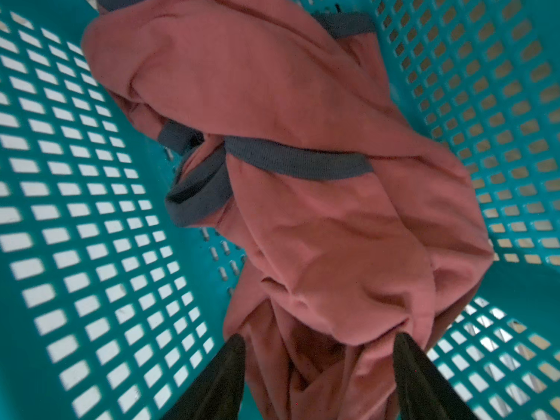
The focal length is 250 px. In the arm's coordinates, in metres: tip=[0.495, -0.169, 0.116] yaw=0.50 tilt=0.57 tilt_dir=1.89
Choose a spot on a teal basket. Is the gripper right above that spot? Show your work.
Teal basket: pixel (49, 219)
Spot straight below the gripper: (306, 311)
Error right in the image ≈ -0.116 m
Error up in the image ≈ 0.047 m
Image right, in the arm's axes = (cos(yaw), sin(yaw)) = (cos(0.50), sin(0.50)) = (0.878, 0.479)
Image up, in the arm's axes = (-sin(yaw), cos(yaw)) = (-0.479, 0.878)
Move = error right * image right + error up * image up = -0.116 * (0.878, 0.479) + 0.047 * (-0.479, 0.878) = (-0.124, -0.014) m
New position = tip + move = (0.495, -0.169) + (-0.124, -0.014) = (0.371, -0.183) m
Distance to move = sqrt((-0.124)^2 + (-0.014)^2) = 0.125 m
Lined up (within 0.02 m)? 0.125 >= 0.02, so no
